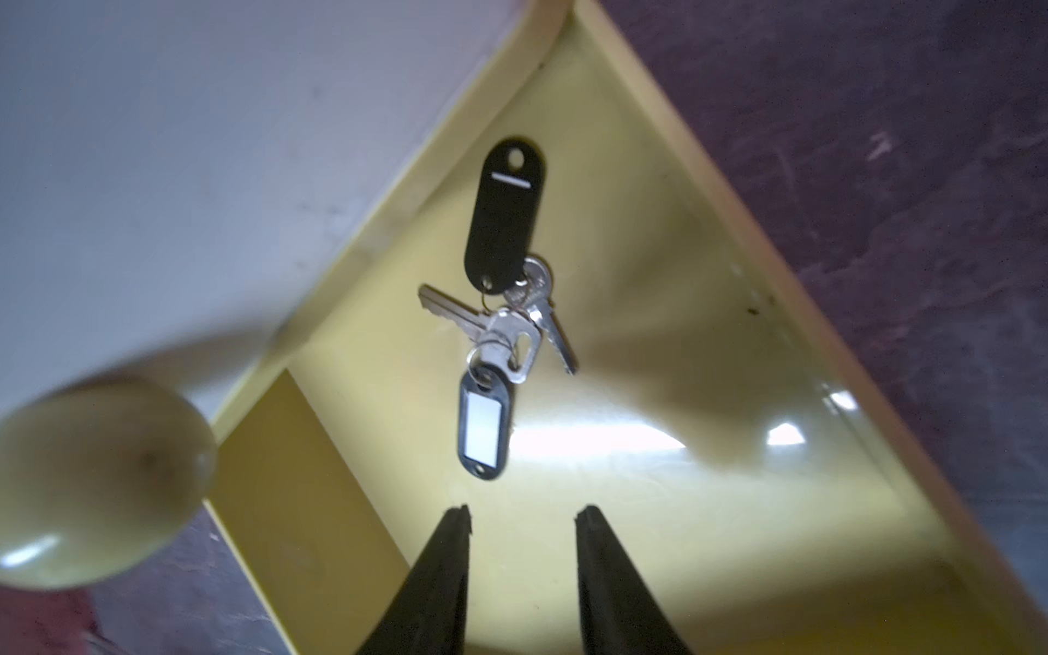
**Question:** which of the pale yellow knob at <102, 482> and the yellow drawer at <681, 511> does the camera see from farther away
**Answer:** My answer is the yellow drawer.

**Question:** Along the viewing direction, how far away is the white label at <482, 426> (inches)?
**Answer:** Maybe 6.0 inches.

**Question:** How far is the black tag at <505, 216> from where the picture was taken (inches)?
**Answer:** Estimated at 5.0 inches.

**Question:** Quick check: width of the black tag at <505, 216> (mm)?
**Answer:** That'd be about 23 millimetres.

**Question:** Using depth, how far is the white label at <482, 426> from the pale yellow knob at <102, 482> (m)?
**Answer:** Around 0.110 metres.

